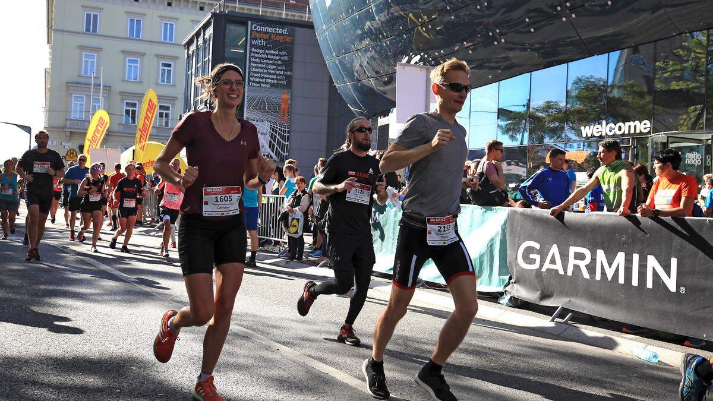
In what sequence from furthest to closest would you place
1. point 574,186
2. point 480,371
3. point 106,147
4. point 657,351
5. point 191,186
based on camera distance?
point 106,147 → point 574,186 → point 657,351 → point 480,371 → point 191,186

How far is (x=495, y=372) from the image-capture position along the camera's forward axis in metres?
4.90

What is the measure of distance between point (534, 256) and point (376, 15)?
54.2 feet

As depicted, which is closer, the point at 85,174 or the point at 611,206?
the point at 611,206

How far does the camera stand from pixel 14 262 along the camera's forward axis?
9766 mm

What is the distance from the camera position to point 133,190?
13086 mm

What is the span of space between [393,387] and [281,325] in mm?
2079

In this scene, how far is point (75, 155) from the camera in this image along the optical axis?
33.7m

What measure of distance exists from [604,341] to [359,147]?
2991 millimetres

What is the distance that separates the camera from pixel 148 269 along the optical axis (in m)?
9.95

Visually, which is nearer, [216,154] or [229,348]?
[216,154]

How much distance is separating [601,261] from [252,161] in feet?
13.6

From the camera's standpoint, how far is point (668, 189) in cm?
705

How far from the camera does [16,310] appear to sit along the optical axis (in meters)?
6.16

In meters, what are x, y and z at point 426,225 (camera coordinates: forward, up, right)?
(4.10, -0.15, 0.43)

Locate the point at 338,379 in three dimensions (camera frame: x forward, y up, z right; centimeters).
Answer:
(442, -119, -12)

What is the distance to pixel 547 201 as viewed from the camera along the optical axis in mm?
9117

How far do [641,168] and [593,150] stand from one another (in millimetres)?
7572

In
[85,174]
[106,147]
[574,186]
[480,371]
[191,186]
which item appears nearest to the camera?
[191,186]

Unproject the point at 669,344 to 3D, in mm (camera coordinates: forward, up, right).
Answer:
(6320, -1362, 2963)

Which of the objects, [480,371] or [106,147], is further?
[106,147]

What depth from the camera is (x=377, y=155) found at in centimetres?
963

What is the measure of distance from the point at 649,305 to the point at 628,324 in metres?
0.60
